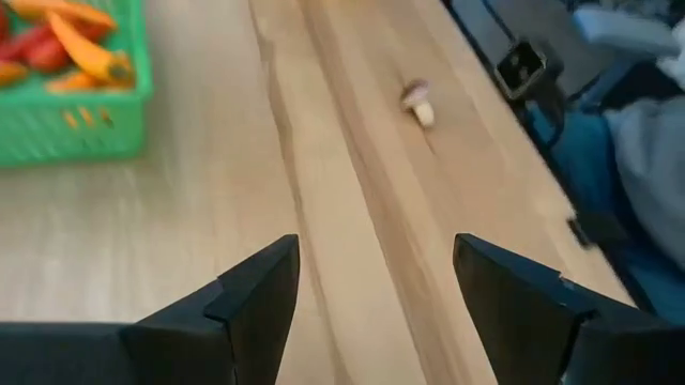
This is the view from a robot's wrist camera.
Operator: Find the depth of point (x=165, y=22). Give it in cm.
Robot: 25.7 centimeters from the camera.
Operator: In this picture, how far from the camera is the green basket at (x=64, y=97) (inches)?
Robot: Estimated at 5.4 inches.
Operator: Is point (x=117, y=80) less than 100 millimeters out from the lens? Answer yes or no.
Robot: No
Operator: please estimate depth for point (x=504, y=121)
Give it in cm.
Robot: Around 32.3 centimeters.
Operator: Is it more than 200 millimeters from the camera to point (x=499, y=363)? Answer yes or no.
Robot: No
